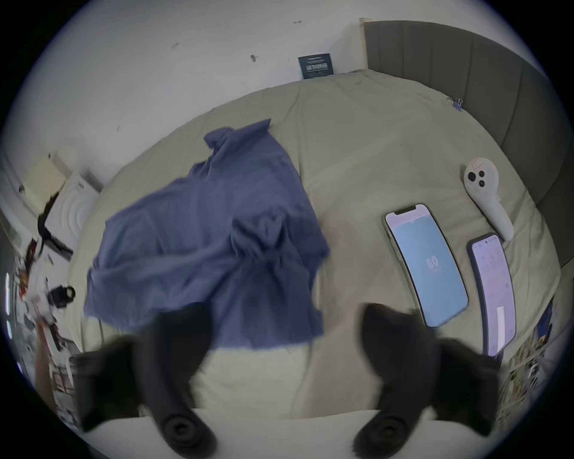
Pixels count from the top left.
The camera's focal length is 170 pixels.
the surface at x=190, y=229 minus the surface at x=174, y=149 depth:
-23.4 cm.
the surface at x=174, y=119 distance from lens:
73.5 cm.
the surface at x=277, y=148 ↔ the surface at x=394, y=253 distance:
24.8 cm.
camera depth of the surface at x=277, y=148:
28.0 cm.
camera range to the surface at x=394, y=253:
16.3 cm.
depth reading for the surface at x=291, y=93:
46.6 cm.
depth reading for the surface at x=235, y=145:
29.3 cm.
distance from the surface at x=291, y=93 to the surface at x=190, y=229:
54.7 cm.
